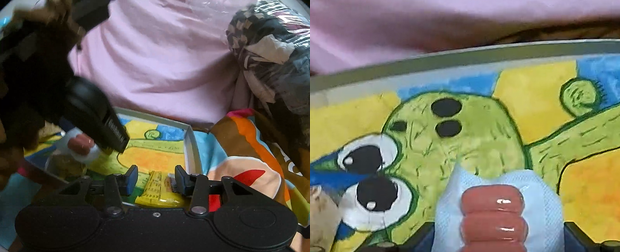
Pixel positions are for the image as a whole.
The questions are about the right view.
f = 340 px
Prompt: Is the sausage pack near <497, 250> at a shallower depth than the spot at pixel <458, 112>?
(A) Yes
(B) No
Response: A

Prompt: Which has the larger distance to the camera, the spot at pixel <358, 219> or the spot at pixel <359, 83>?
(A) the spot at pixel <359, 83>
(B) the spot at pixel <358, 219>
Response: A

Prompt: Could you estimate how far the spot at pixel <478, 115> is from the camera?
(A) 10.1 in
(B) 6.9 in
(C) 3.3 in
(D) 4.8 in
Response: A

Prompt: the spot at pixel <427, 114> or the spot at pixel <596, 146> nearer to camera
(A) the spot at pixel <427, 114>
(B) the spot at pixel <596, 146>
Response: B

